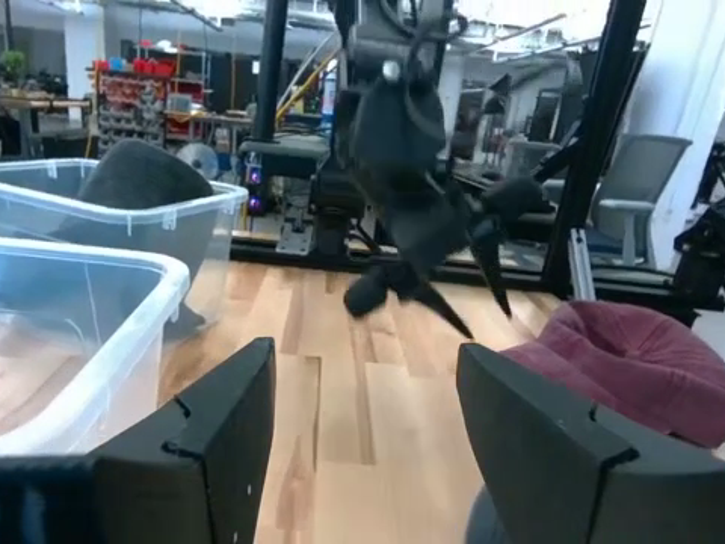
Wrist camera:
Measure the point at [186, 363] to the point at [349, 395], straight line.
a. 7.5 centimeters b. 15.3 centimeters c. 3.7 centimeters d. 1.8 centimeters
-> b.
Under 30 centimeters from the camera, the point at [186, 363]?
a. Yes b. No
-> b.
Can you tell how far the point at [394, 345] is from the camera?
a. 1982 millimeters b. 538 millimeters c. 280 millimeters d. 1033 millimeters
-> b.
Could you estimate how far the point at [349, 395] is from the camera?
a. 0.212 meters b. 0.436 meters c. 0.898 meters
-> b.
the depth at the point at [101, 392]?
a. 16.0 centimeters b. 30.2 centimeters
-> a.
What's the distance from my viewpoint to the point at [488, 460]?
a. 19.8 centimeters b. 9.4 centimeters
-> b.
